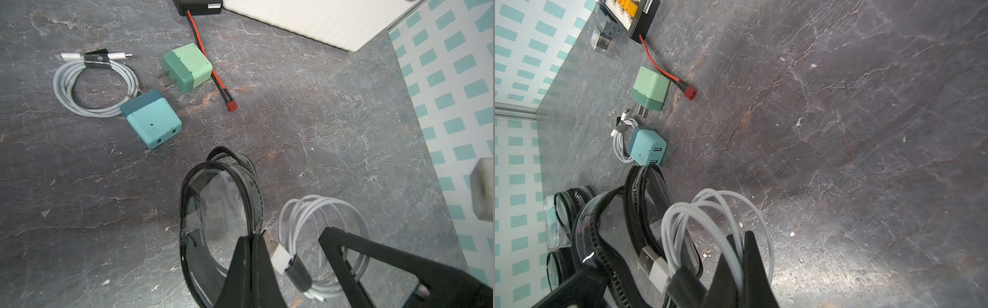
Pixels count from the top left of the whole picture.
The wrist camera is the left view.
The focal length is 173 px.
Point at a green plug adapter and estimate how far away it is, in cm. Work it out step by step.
Pixel: (186, 67)
Edges: (171, 78), (203, 53)
Size in the image = sqrt((203 - 171)**2 + (78 - 53)**2) = 41 px
Real size ~ 4.9 cm
Depth = focal length * real size / size in the image = 173 * 4.9 / 41 = 20.7 cm
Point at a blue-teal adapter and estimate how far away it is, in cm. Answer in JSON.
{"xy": [152, 120], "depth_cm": 17.4}
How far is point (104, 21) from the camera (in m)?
0.21
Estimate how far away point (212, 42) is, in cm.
25.9
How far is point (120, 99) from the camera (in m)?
0.19
